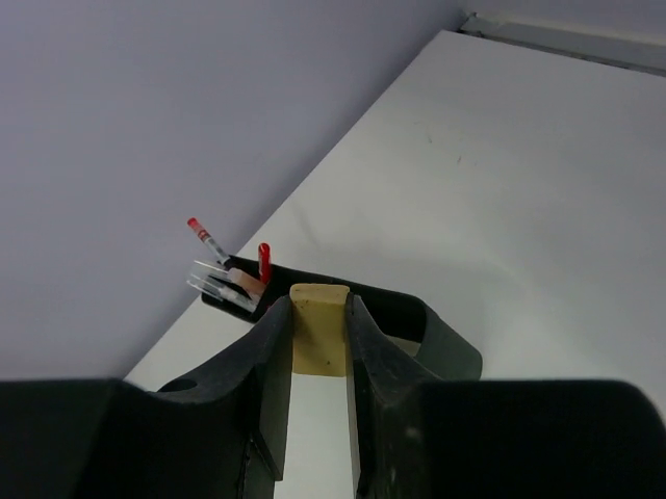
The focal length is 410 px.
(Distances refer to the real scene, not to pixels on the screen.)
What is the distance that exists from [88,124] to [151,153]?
0.219ft

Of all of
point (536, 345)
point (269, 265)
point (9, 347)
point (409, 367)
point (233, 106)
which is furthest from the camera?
point (9, 347)

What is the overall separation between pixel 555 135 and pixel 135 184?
0.444m

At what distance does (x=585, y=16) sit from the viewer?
0.392 m

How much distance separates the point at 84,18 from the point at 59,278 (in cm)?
30.1

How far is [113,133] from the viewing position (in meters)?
0.442

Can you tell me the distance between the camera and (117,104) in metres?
0.428

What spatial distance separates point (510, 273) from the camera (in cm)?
31.8

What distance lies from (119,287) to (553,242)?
1.688ft

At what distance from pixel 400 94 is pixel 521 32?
14.7cm

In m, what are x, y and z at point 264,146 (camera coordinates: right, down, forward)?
(-0.089, -0.135, 0.520)

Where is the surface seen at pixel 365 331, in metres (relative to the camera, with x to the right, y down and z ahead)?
(0.008, 0.020, 0.107)

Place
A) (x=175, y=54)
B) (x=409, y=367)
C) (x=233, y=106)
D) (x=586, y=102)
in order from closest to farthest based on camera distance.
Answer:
(x=409, y=367) → (x=586, y=102) → (x=175, y=54) → (x=233, y=106)

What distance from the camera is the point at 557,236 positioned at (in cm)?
31.0

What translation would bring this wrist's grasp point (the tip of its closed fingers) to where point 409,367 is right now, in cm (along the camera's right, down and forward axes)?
(2.0, 0.4, -6.6)

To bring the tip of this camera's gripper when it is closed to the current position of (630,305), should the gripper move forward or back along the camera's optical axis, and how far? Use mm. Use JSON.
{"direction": "forward", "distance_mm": 111}

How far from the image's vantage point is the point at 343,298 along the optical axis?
143 millimetres

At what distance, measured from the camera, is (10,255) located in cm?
46.7

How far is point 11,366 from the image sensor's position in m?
0.545

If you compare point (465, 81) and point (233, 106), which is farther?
point (233, 106)

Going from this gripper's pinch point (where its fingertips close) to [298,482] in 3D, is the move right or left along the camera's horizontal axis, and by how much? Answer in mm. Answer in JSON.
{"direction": "left", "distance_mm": 26}

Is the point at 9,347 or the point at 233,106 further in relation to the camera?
the point at 9,347

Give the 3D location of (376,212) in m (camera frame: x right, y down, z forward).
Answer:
(0.044, -0.042, 0.437)

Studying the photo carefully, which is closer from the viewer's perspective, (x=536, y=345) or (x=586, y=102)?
(x=536, y=345)

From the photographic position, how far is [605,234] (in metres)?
0.290

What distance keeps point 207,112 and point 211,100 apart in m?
0.015

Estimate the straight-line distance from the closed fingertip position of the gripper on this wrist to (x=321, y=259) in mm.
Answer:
306
